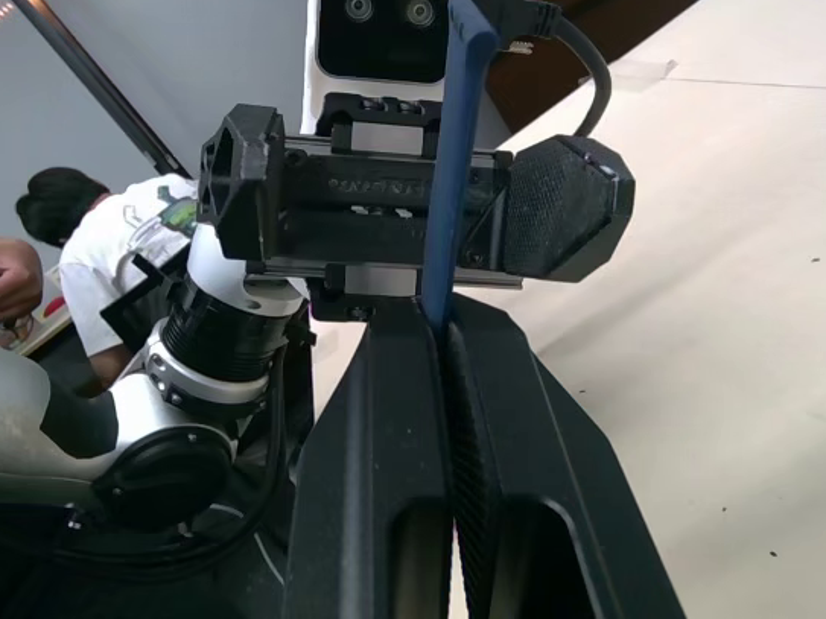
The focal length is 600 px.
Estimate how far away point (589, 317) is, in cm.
32.8
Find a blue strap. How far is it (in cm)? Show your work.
Pixel: (452, 148)
Edges: (442, 329), (475, 5)
Apparent size = sqrt((475 - 442)^2 + (329 - 5)^2) = 326 px
Actual size: about 4.3 cm
Distance from the camera = focal length * actual size / apparent size = 600 * 4.3 / 326 = 7.9 cm
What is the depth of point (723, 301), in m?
0.278
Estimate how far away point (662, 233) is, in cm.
34.9
